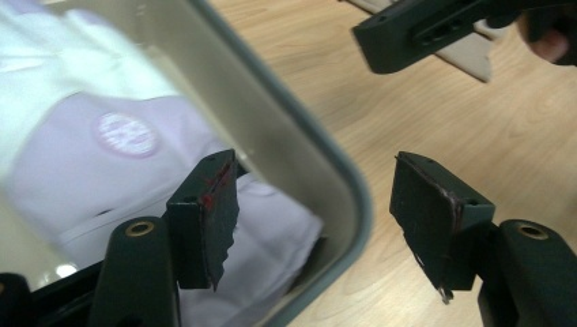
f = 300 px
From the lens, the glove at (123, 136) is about 15 cm away.
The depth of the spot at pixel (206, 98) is 25 cm.
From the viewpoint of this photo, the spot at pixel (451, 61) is 38 cm away.
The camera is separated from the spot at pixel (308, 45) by 33 cm.
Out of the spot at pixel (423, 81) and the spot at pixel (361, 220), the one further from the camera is the spot at pixel (423, 81).
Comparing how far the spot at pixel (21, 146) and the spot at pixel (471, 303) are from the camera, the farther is the spot at pixel (471, 303).
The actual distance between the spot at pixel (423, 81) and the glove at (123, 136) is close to 32 cm.
